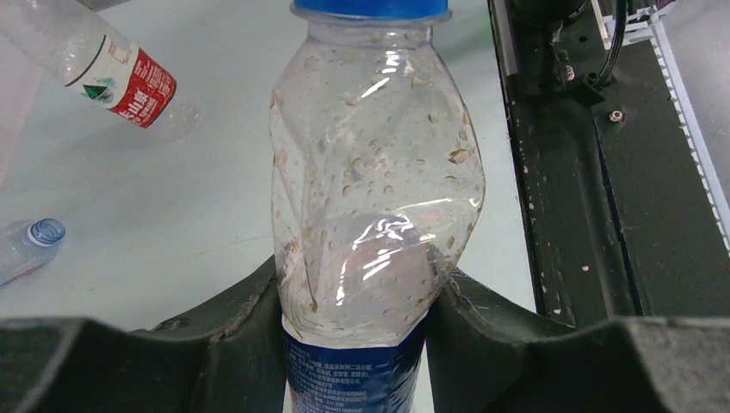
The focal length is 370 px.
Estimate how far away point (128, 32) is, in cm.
57.3
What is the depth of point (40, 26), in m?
0.314
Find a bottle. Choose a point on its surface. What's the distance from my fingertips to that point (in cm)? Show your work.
Where the fingertips would meet: at (361, 251), depth ≈ 14.9 cm
Bottle: at (97, 62), depth ≈ 34.5 cm
Forward = object depth − fingertip depth = 34.5 − 14.9 = 19.6 cm
Right of the fingertips ≈ -25.2 cm
Down from the fingertips ≈ -15.4 cm
Straight-line distance = √(forward² + right² + down²) = √(19.6² + (-25.2)² + (-15.4)²) = 35.4 cm
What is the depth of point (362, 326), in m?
0.086
